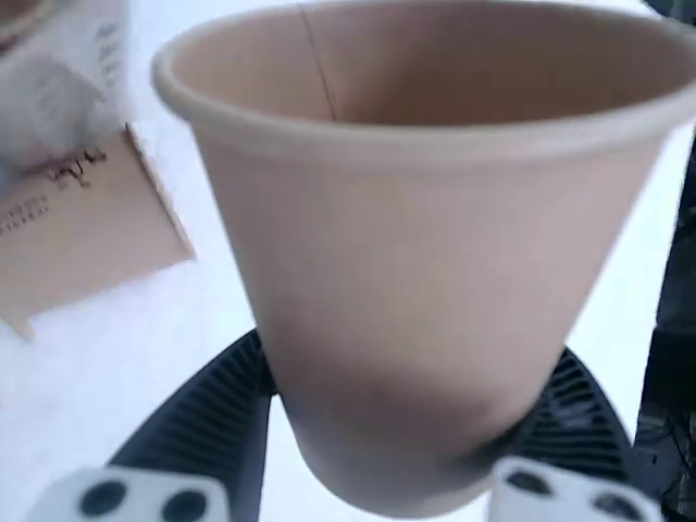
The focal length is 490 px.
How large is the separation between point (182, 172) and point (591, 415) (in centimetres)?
25.0

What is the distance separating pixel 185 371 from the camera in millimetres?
285

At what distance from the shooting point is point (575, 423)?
8.8 cm

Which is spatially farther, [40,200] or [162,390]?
[162,390]

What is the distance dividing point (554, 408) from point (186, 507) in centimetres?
6.6

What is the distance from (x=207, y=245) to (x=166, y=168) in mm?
49

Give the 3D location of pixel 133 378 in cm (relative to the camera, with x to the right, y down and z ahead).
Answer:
(-11.6, 7.0, 27.5)

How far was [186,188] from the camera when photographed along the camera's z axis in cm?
28.6

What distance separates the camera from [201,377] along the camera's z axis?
101 mm

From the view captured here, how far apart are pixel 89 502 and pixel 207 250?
0.23m

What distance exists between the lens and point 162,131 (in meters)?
0.28

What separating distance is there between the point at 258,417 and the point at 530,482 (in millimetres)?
49

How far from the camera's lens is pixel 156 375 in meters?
0.28

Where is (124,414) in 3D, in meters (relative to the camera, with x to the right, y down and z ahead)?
(-0.120, 0.089, 0.274)

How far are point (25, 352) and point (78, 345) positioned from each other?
25 millimetres

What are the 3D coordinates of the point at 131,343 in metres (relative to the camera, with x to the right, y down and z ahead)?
(-0.116, 0.050, 0.274)

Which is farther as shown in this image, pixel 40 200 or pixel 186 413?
pixel 40 200

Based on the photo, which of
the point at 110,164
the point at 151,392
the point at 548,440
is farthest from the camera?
the point at 151,392

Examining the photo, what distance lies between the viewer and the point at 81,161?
20.9cm

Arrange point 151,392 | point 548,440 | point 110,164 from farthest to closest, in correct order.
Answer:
point 151,392 > point 110,164 > point 548,440

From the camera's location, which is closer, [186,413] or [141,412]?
[186,413]

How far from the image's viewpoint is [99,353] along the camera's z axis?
0.27 metres

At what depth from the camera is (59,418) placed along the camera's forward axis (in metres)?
0.26
